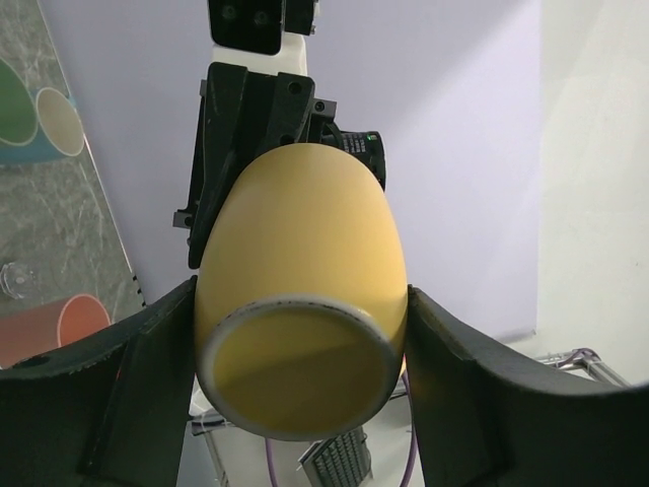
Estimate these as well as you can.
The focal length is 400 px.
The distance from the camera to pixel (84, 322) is 45.2 centimetres.
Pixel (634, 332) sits 101.3 centimetres from the camera.
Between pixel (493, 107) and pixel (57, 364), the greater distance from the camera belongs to pixel (493, 107).
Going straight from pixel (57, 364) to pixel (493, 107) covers 87.1 centimetres.
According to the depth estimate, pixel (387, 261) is 12.3 centimetres from the camera.
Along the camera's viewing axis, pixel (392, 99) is 76.9 centimetres out.
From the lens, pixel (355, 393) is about 11.3 centimetres away.
